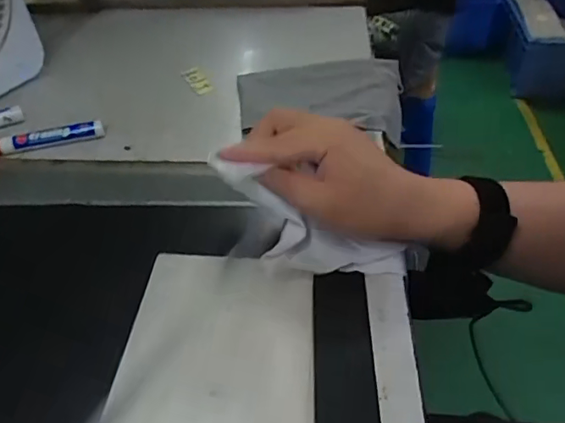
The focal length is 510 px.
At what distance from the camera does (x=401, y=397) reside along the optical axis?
0.976 ft

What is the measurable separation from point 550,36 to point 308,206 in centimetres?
264.8

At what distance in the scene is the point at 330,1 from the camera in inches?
28.54

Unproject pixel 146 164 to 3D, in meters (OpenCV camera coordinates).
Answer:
(-0.127, -0.044, 0.468)

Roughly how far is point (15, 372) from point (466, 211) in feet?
1.680

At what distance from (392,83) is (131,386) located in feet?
1.435

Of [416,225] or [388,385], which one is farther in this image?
[416,225]

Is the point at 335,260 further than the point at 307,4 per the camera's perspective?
No

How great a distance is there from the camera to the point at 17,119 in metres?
0.518

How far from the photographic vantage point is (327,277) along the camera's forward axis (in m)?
0.361

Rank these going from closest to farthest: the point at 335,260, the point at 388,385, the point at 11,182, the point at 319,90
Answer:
the point at 388,385
the point at 335,260
the point at 11,182
the point at 319,90

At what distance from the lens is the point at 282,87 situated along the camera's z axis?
557mm

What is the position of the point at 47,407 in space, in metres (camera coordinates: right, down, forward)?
(-0.272, 0.228, 0.571)

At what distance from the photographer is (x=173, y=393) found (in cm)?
28.7

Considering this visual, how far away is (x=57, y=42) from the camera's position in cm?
77.0

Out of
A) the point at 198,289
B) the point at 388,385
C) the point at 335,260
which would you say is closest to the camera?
the point at 388,385

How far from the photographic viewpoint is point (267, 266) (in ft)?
1.175

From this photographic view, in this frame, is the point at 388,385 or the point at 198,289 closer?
the point at 388,385

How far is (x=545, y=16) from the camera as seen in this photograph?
2.552 m

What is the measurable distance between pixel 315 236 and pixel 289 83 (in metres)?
0.240

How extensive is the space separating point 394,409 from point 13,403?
1.536ft

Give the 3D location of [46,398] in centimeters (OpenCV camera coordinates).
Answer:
(-27.3, 21.8, 56.9)

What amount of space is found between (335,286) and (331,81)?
27.1 centimetres
